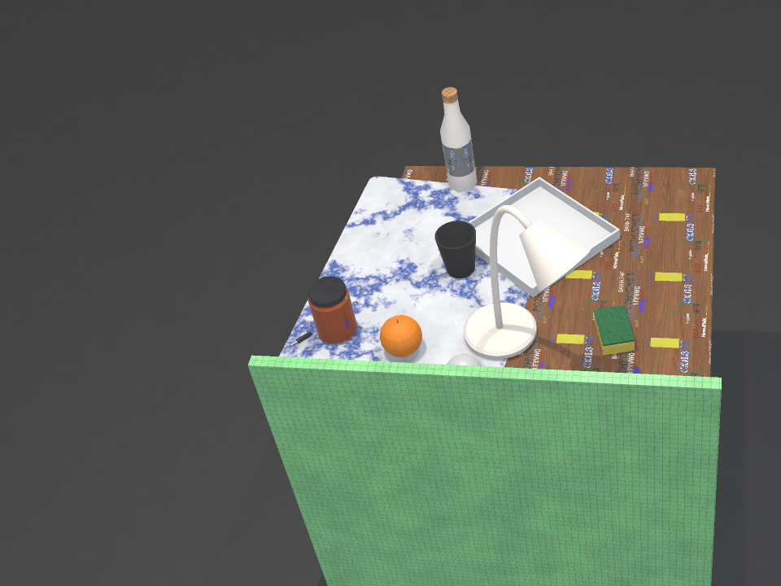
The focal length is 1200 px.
Depth estimate for the spot at (368, 67), please.
=> roughly 402 cm
Estimate the distance between the camera and the cup seen at (457, 247).
=> roughly 224 cm
please estimate depth for the spot at (550, 271)
=> roughly 187 cm
Which is closer to the camera if you compare the spot at (303, 299) and the spot at (518, 324)?
=> the spot at (518, 324)
